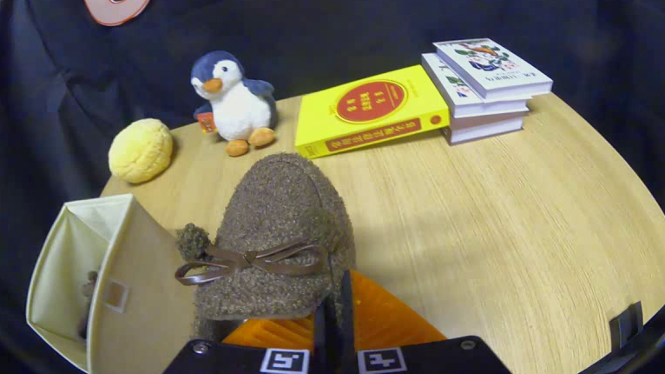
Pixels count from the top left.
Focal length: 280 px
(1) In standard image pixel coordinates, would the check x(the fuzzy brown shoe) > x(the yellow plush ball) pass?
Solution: yes
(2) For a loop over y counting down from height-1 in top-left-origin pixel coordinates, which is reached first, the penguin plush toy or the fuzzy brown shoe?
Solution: the fuzzy brown shoe
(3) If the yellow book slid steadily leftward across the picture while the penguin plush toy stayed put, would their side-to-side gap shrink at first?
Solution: yes
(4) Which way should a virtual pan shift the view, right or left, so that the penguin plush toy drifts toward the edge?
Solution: right
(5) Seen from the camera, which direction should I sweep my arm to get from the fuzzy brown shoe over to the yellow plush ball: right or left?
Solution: left
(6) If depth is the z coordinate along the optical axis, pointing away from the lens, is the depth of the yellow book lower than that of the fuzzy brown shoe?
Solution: no
